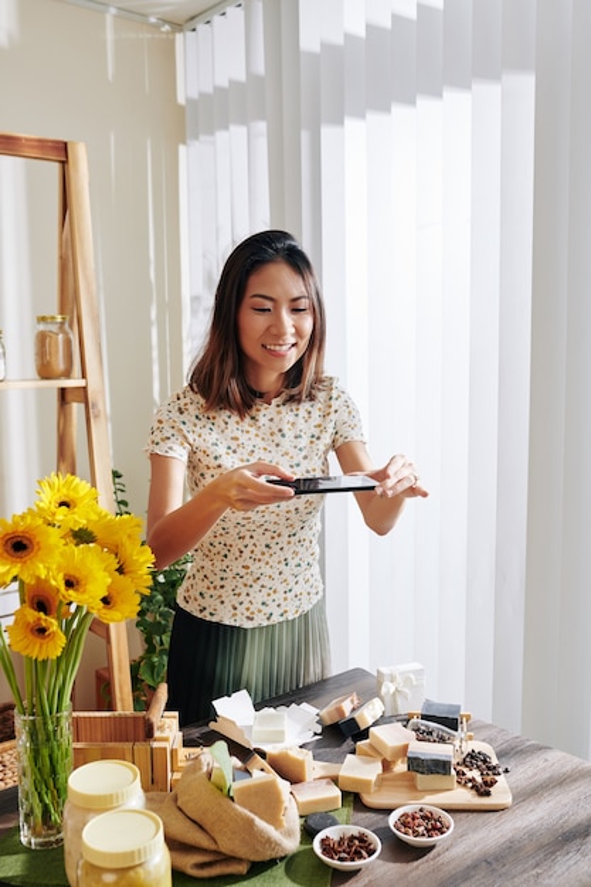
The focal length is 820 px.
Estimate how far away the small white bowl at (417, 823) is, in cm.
113.2
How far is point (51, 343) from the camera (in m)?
2.48
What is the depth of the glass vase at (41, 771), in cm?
108.1
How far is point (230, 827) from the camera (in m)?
1.06
